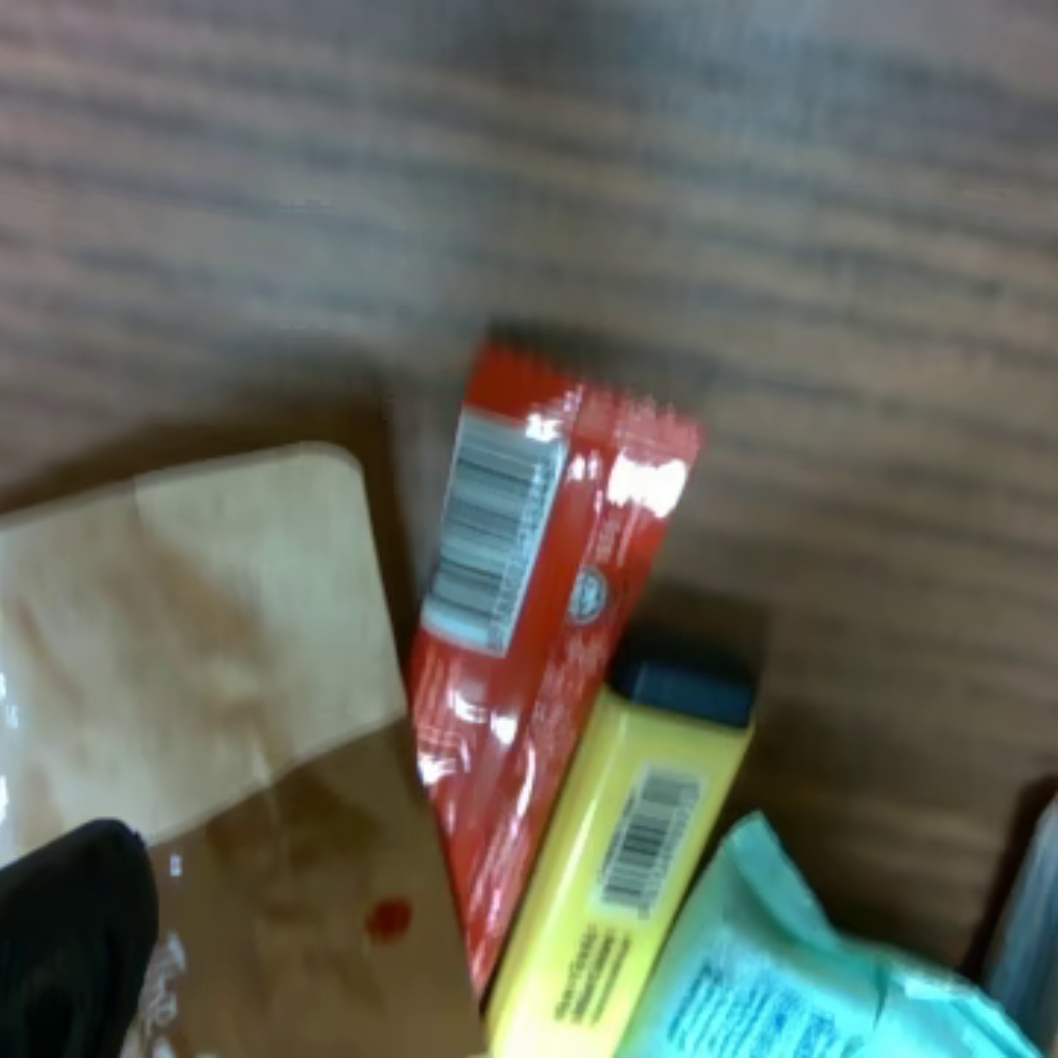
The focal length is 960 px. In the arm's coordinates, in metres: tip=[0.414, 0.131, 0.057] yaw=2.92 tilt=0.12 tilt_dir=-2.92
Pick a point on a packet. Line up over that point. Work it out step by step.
Packet: pixel (574, 456)
Where the gripper would land: (585, 638)
Offset right in the picture ≈ -0.001 m
Offset up in the picture ≈ 0.027 m
Picture right, in the arm's axes = (cos(yaw), sin(yaw)) = (cos(2.92), sin(2.92)) = (-0.976, 0.220)
Picture up, in the arm's axes = (-sin(yaw), cos(yaw)) = (-0.220, -0.976)
Move = offset right * picture right + offset up * picture up = -0.001 * (-0.976, 0.220) + 0.027 * (-0.220, -0.976) = (-0.005, -0.027) m
Goal = tip + move = (0.414, 0.131) + (-0.005, -0.027) = (0.409, 0.104) m
Distance to move = sqrt((-0.005)^2 + (-0.027)^2) = 0.027 m
Lined up already (within 0.02 m)? 0.027 >= 0.02, so no
